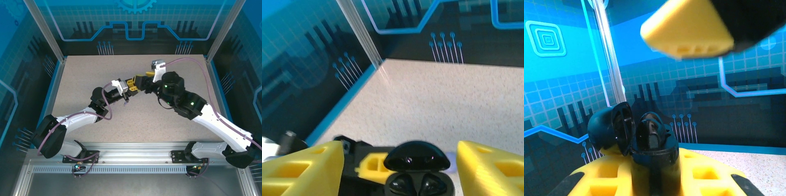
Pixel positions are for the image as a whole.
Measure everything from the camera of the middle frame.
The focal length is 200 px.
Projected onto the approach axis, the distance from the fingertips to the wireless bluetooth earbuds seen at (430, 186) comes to 1.6 cm.
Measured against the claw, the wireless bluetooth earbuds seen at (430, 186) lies right.
